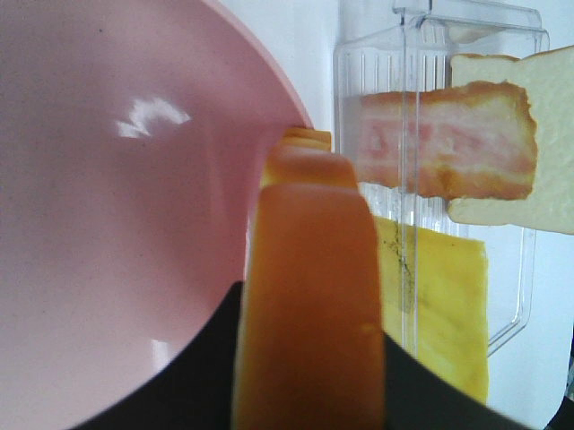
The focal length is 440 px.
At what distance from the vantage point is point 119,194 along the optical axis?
155 mm

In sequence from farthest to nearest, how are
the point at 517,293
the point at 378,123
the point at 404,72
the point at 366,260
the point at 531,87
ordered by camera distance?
the point at 517,293 → the point at 531,87 → the point at 378,123 → the point at 404,72 → the point at 366,260

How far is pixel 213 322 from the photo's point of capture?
0.09m

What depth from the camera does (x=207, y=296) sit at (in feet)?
0.61

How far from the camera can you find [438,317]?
0.646ft

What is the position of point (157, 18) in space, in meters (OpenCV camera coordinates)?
(-0.041, -0.057, 0.143)

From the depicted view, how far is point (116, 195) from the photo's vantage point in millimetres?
154

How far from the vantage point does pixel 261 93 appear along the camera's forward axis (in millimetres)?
165

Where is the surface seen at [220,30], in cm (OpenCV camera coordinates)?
(-2.2, -5.5, 14.8)

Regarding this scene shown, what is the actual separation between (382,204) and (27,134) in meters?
0.15

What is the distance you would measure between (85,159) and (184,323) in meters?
0.08

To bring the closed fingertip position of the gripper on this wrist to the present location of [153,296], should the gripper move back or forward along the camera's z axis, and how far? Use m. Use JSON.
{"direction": "forward", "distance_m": 0.049}

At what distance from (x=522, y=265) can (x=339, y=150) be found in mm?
162

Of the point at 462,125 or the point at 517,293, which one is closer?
the point at 462,125

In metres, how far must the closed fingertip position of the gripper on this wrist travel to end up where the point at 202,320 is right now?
0.08

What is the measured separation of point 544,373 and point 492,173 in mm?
455

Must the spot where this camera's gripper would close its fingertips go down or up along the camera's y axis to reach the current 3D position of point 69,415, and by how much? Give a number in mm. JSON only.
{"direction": "down", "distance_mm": 45}

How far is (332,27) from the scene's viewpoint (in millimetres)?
218

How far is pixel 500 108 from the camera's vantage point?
15.5cm

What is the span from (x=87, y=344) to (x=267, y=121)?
4.07 inches

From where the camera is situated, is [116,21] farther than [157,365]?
No

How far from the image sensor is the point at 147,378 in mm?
173

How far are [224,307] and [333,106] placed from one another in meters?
0.15

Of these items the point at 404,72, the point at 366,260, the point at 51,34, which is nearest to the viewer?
the point at 366,260

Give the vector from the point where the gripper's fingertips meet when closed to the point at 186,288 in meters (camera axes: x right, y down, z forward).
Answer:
(-0.040, 0.006, 0.058)

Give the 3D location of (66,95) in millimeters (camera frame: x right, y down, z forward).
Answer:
(-68, -31, 140)
